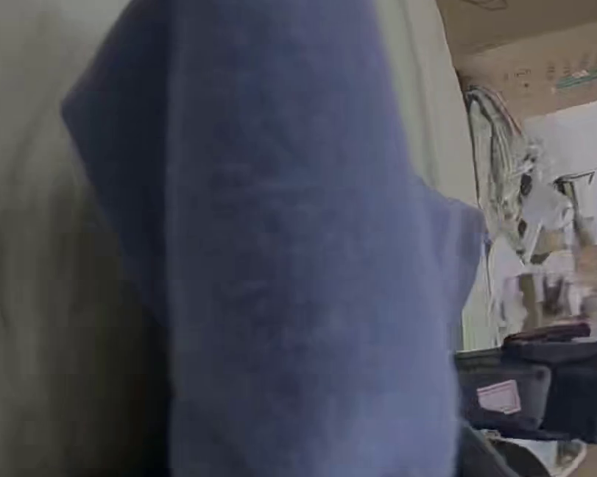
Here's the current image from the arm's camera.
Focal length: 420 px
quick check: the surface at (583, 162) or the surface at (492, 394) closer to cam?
The surface at (492, 394)
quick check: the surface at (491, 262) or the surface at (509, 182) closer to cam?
The surface at (491, 262)
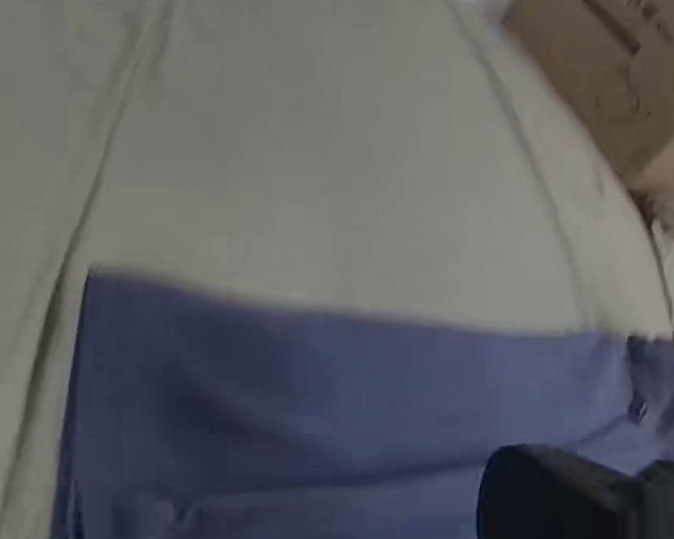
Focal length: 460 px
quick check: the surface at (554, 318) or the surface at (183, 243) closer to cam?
The surface at (183, 243)
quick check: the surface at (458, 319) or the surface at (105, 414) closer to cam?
The surface at (105, 414)
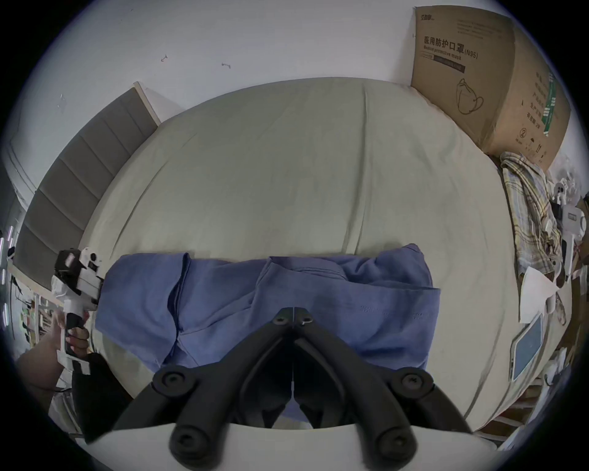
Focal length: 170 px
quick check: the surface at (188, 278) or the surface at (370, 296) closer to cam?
The surface at (370, 296)
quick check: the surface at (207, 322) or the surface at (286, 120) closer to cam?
The surface at (207, 322)
